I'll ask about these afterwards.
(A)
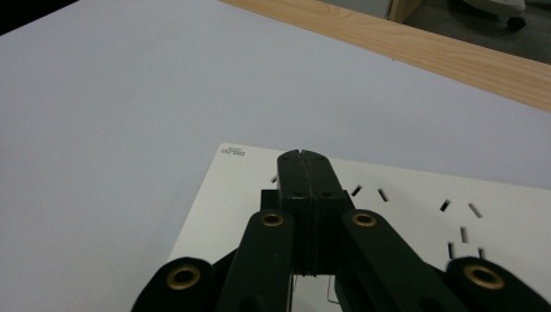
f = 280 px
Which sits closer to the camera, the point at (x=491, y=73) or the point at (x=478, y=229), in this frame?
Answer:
the point at (x=478, y=229)
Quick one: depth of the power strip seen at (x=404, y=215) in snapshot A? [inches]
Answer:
about 5.5 inches
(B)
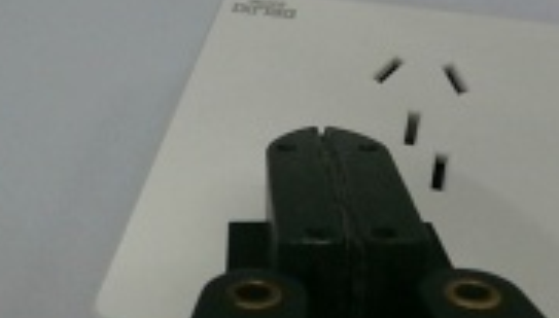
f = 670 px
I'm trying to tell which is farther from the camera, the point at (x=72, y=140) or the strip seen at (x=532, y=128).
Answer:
the point at (x=72, y=140)
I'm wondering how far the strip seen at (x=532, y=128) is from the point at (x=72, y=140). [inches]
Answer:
about 4.2 inches
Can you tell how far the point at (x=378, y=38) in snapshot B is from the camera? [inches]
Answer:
about 5.7 inches
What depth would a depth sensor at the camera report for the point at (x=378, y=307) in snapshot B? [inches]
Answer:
about 3.1 inches
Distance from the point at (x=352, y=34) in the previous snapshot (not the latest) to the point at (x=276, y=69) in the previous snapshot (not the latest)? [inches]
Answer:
about 4.7 inches
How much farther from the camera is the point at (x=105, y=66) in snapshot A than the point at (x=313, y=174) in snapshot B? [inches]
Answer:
7.7 inches
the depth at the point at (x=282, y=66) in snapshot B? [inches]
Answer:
about 5.7 inches
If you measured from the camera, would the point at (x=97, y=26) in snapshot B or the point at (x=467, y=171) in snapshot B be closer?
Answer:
the point at (x=467, y=171) in snapshot B
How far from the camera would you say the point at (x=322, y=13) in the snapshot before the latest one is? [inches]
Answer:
about 13.9 inches
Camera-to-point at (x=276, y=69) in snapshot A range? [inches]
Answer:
about 10.2 inches
